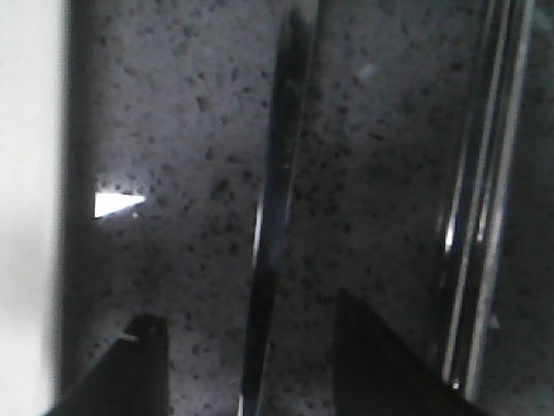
Input: Is the surface at column 307, row 401 more distant from the camera than 400 millimeters?
Output: no
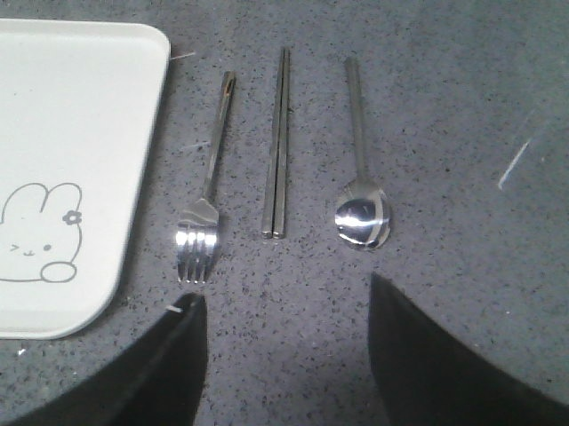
Input: Is the surface at column 236, row 334 more distant from the camera than 200 millimeters?
Output: yes
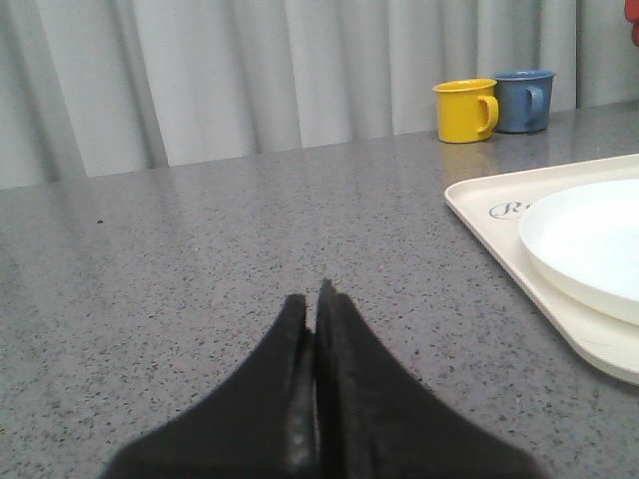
Input: Is the surface at column 242, row 81 more distant from the camera than 1300 millimeters?
Output: no
